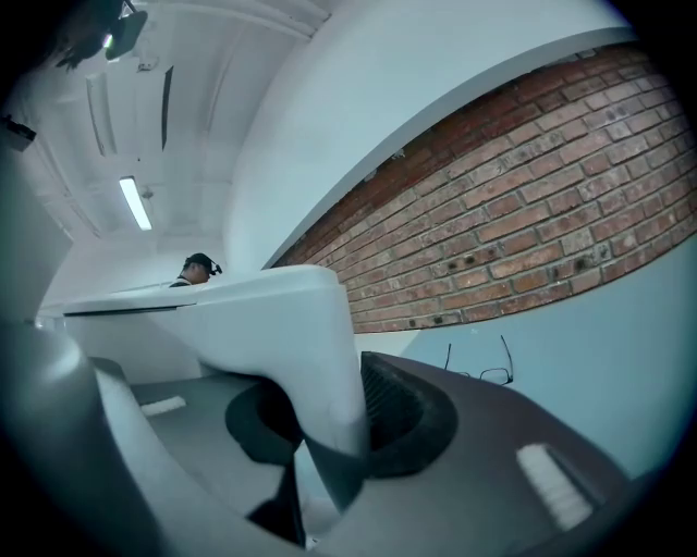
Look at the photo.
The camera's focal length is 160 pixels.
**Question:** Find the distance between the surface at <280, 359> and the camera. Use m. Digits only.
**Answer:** 0.063

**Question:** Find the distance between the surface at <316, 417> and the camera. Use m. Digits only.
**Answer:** 0.064

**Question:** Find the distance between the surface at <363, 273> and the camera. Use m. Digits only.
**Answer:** 0.750

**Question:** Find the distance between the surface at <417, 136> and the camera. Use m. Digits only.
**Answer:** 0.457

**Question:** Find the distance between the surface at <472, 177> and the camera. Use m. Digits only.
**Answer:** 0.381

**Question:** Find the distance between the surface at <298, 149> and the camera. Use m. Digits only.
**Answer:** 0.742

